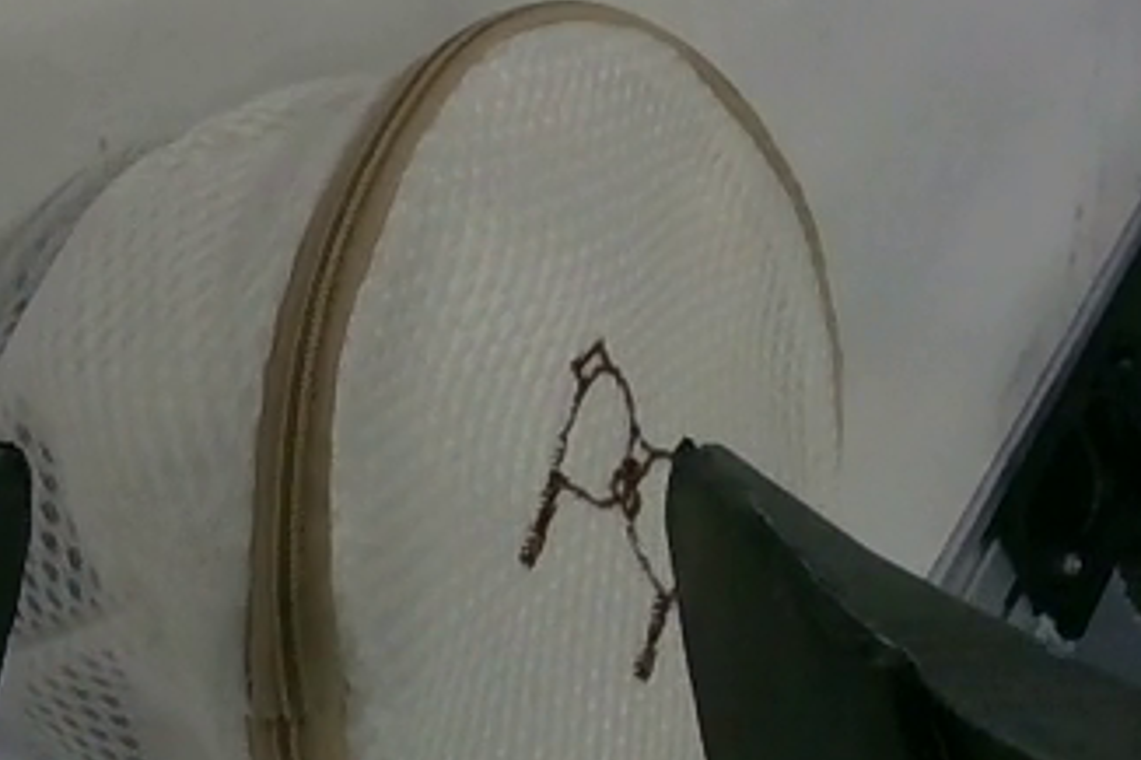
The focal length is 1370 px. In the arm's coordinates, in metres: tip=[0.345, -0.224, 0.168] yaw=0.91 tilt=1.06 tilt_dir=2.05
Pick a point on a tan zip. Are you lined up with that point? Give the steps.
Tan zip: at (295, 681)
Where the gripper would land, going straight down: (236, 430)
Offset right in the image: about 0.006 m
Offset up in the image: about -0.030 m
Image right, in the arm's axes = (cos(yaw), sin(yaw)) = (cos(0.91), sin(0.91)) = (0.614, 0.790)
Image up, in the arm's axes = (-sin(yaw), cos(yaw)) = (-0.790, 0.614)
Move = offset right * image right + offset up * image up = 0.006 * (0.614, 0.790) + (-0.030) * (-0.790, 0.614) = (0.027, -0.014) m
Target = tip + move = (0.345, -0.224) + (0.027, -0.014) = (0.372, -0.238) m
Distance to move = sqrt(0.027^2 + (-0.014)^2) = 0.030 m
Lined up (within 0.02 m)? 0.030 >= 0.02, so no
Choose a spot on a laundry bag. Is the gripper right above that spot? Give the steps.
Laundry bag: at (351, 365)
Where the gripper would land, going straight down: (236, 430)
Offset right in the image: about 0.013 m
Offset up in the image: about 0.009 m
Image right, in the arm's axes = (cos(yaw), sin(yaw)) = (cos(0.91), sin(0.91)) = (0.614, 0.790)
Image up, in the arm's axes = (-sin(yaw), cos(yaw)) = (-0.790, 0.614)
Move = offset right * image right + offset up * image up = 0.013 * (0.614, 0.790) + 0.009 * (-0.790, 0.614) = (0.001, 0.016) m
Target = tip + move = (0.345, -0.224) + (0.001, 0.016) = (0.346, -0.208) m
Distance to move = sqrt(0.001^2 + 0.016^2) = 0.016 m
Lined up (within 0.02 m)? 0.016 < 0.02, so yes
